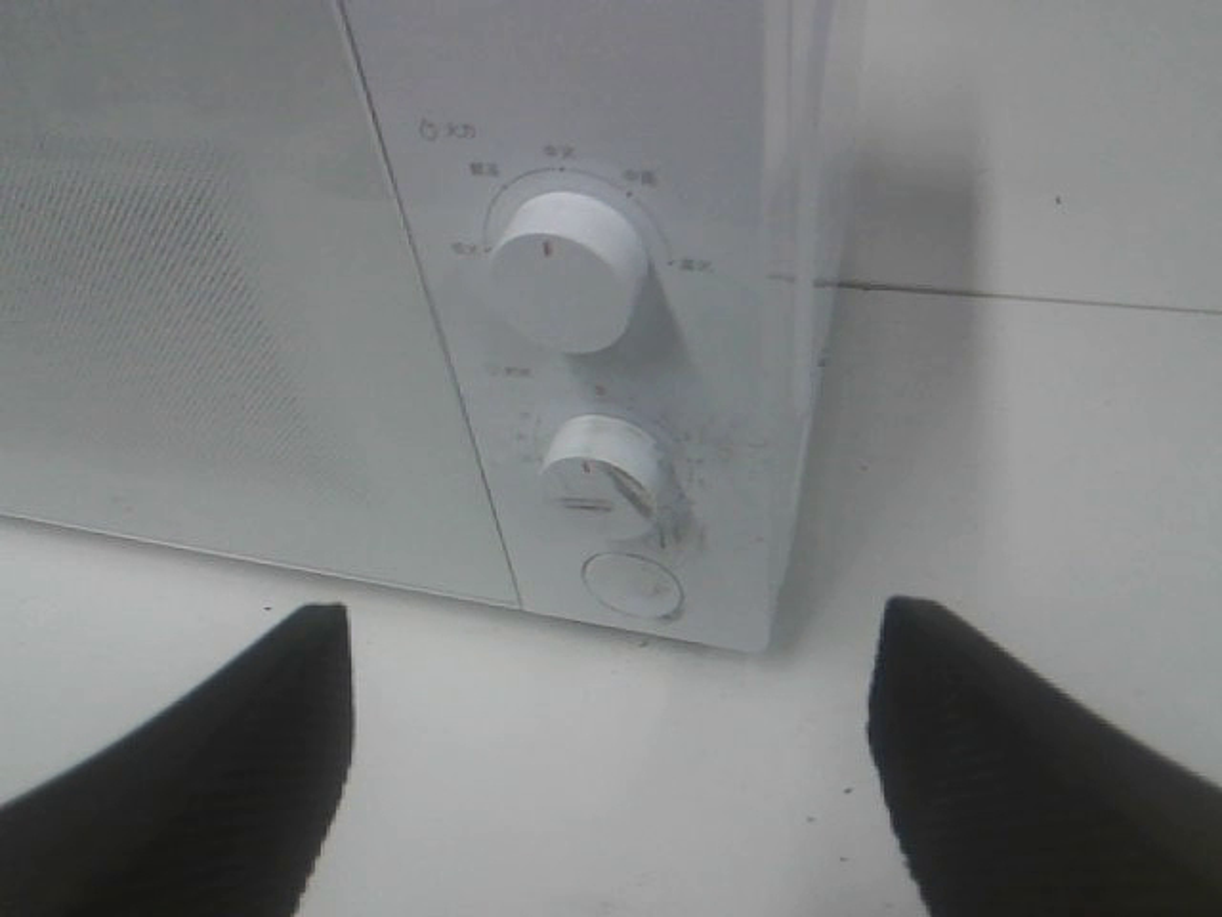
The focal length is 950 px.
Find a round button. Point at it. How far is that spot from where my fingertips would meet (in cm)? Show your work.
Where the fingertips would meet: pixel (612, 670), depth ≈ 12.0 cm
Round button: pixel (631, 583), depth ≈ 33.0 cm
Forward = object depth - fingertip depth = 33.0 - 12.0 = 21.0 cm
Right of the fingertips ≈ 0.7 cm
Down from the fingertips ≈ 2.5 cm
Straight-line distance = sqrt(forward^2 + right^2 + down^2) = sqrt(21.0^2 + 0.7^2 + 2.5^2) = 21.2 cm
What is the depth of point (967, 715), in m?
0.094
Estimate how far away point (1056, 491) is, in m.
0.401
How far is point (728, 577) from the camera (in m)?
0.312
